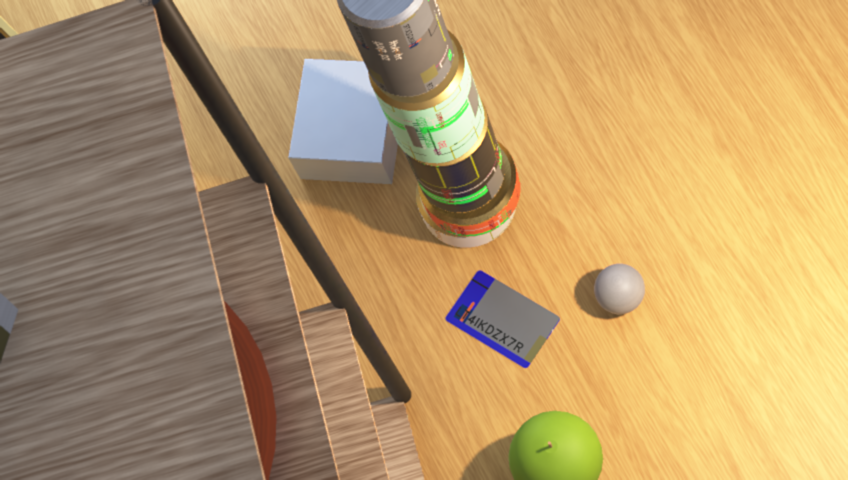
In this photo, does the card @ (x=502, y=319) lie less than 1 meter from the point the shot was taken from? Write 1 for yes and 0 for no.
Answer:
0
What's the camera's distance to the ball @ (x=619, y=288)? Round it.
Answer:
around 1.7 meters
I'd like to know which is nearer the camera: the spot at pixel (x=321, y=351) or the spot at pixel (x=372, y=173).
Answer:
the spot at pixel (x=321, y=351)
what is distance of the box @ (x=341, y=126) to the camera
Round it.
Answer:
around 1.8 meters
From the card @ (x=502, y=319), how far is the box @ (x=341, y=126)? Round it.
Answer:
around 0.2 meters
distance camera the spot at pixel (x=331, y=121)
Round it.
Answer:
around 1.8 meters
